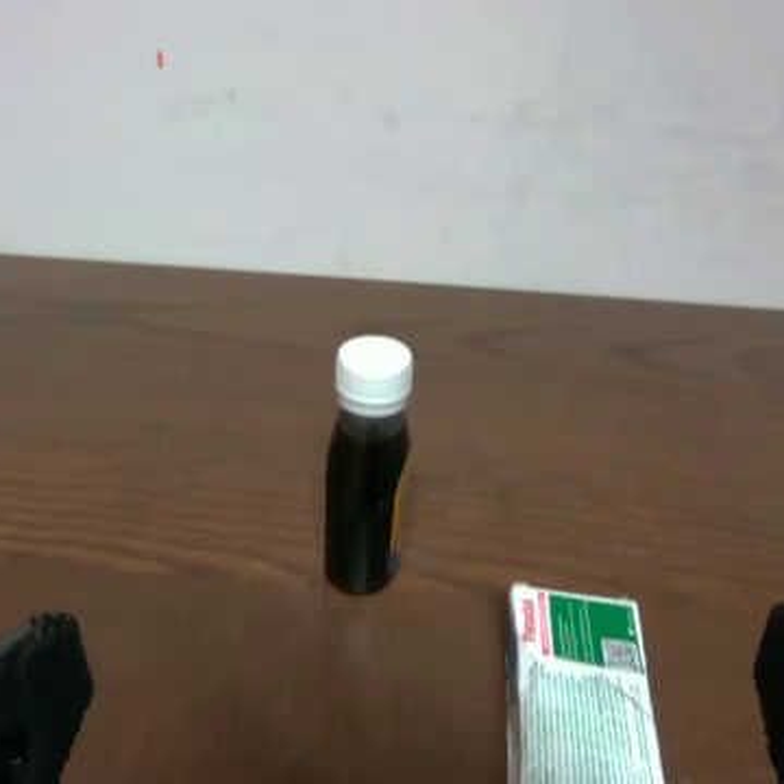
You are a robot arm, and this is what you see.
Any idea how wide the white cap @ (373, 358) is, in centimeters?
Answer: 2.8
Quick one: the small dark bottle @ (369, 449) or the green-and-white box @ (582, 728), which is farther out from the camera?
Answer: small dark bottle
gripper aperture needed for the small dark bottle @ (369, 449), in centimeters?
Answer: 3.2
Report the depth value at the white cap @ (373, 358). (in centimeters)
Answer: 27.2
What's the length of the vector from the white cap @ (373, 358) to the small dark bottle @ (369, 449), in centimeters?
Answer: 3.7
